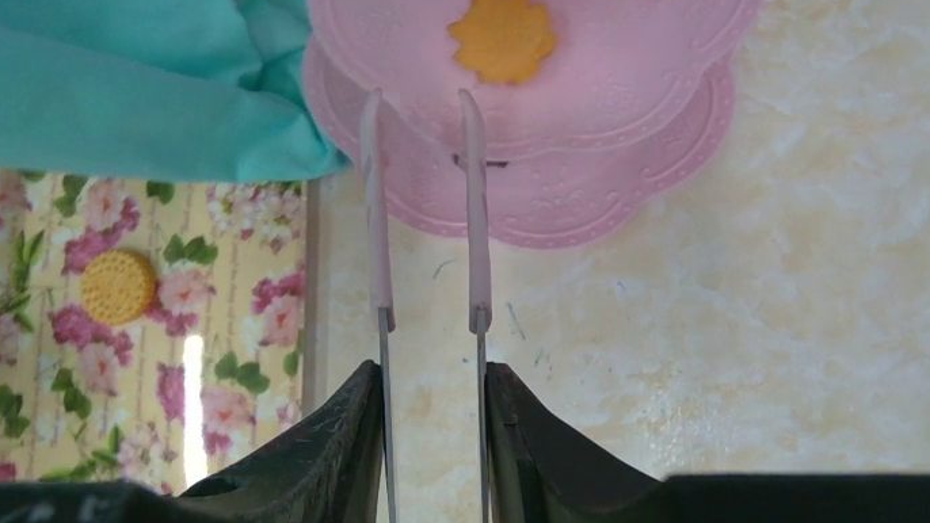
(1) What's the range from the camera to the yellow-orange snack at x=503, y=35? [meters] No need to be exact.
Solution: approx. 0.25 meters
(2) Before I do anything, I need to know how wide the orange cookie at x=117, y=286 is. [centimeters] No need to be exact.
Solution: approx. 5 centimeters
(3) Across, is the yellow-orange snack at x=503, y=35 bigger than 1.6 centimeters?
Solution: yep
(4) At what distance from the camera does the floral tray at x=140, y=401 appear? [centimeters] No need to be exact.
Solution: approx. 38 centimeters
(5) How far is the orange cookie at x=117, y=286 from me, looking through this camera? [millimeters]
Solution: approx. 369 millimeters
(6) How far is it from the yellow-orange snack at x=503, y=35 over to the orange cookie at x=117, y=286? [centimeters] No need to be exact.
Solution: approx. 28 centimeters
